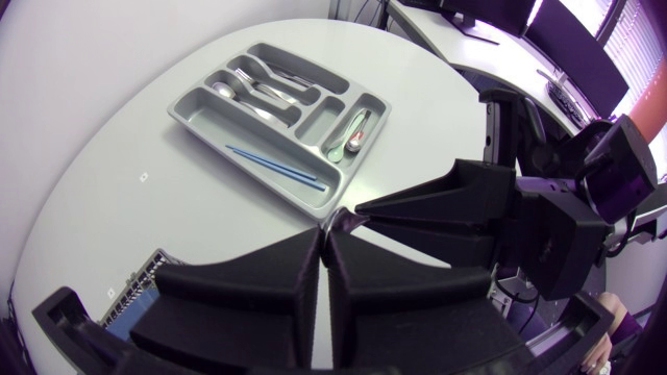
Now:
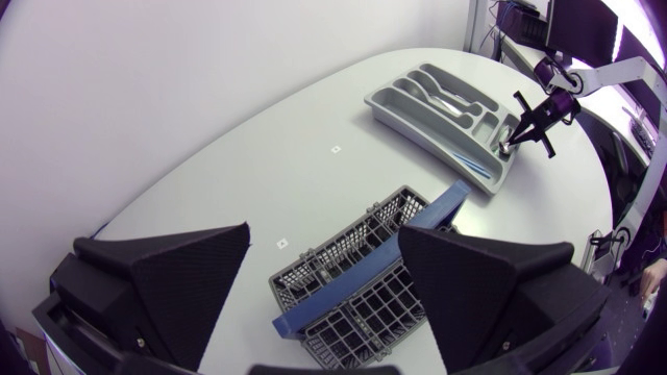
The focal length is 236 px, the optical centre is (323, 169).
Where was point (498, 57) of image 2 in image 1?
[384, 22]
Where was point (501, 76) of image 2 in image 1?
[375, 44]
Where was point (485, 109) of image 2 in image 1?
[325, 93]
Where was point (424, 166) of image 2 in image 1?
[234, 186]
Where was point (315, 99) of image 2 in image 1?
[136, 113]
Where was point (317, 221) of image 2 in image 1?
[132, 268]
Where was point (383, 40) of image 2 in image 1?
[223, 21]
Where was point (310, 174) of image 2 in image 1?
[122, 213]
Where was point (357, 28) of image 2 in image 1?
[187, 16]
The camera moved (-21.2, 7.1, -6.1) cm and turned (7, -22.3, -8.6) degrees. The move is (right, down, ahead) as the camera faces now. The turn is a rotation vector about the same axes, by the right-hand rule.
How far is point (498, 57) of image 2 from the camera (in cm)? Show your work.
Match in image 1: (384, 22)
Lens distortion: too large to triangulate
Depth: about 105.9 cm
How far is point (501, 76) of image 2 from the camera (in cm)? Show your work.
Match in image 1: (375, 44)
Lens distortion: too large to triangulate
Depth: about 62.8 cm
